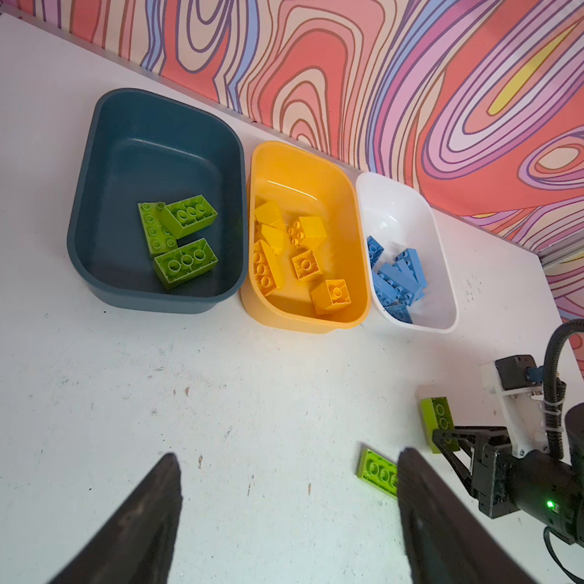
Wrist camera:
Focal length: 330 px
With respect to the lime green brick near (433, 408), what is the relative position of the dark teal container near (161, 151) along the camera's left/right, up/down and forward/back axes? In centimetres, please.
37 cm left, 32 cm up, 1 cm back
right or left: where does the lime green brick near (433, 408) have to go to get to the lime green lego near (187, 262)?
left
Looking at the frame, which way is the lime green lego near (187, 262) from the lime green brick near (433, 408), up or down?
up
